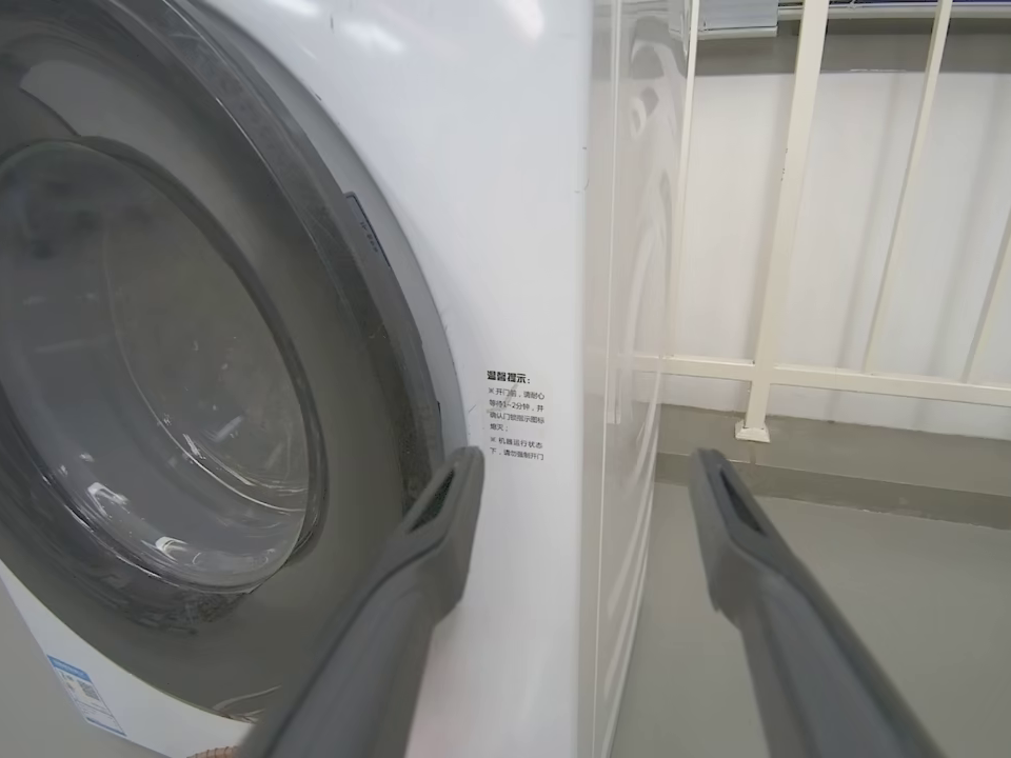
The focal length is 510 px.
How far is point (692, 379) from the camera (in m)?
1.236
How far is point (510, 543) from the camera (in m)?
0.290
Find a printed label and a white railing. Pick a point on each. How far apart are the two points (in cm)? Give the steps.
Printed label: pixel (515, 412), depth ~ 25.8 cm
White railing: pixel (764, 372), depth ~ 110.8 cm
Gap across the image ~ 46.4 cm
Depth gap = 110.8 - 25.8 = 85.0 cm
Distance = sqrt(gap across the image**2 + depth gap**2) = sqrt(46.4**2 + 85.0**2) = 96.8 cm
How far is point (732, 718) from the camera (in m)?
0.626
